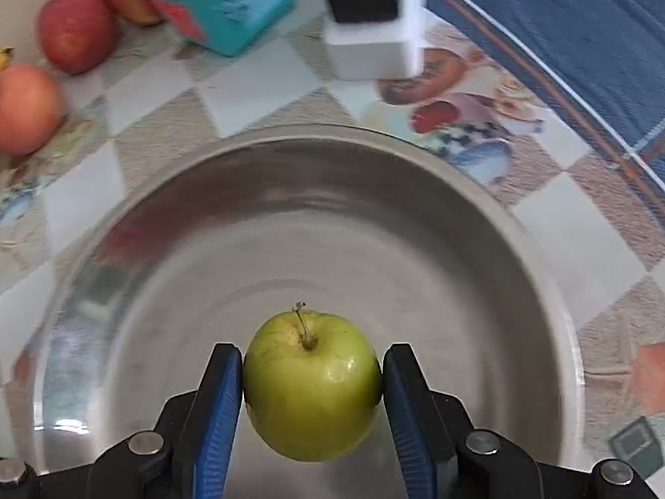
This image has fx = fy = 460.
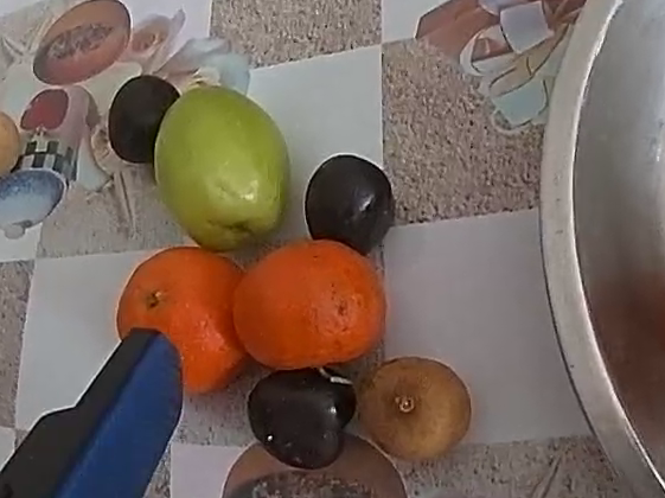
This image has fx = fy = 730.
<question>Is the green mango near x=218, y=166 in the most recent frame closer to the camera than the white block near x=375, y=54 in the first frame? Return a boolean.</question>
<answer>True</answer>
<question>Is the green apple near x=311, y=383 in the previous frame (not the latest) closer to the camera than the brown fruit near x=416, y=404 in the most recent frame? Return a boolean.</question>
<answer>True</answer>
